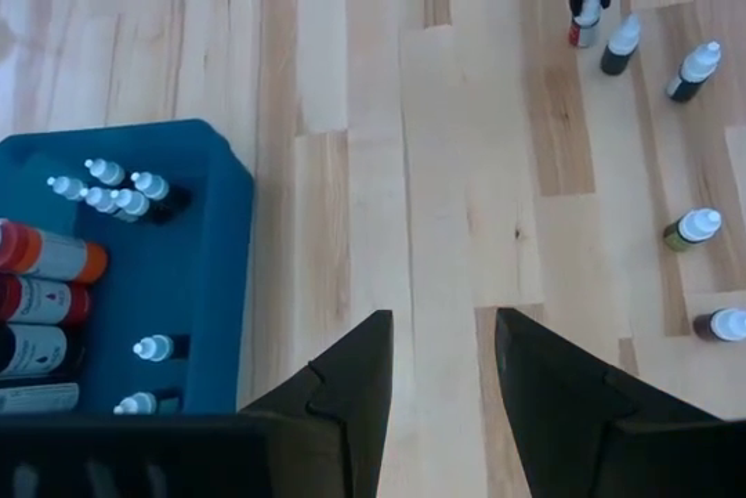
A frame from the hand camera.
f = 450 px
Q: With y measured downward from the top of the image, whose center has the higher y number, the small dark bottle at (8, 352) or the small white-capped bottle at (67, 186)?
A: The small dark bottle.
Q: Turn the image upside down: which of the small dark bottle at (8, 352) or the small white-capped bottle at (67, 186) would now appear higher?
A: The small dark bottle.
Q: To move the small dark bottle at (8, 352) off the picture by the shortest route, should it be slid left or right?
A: Left.
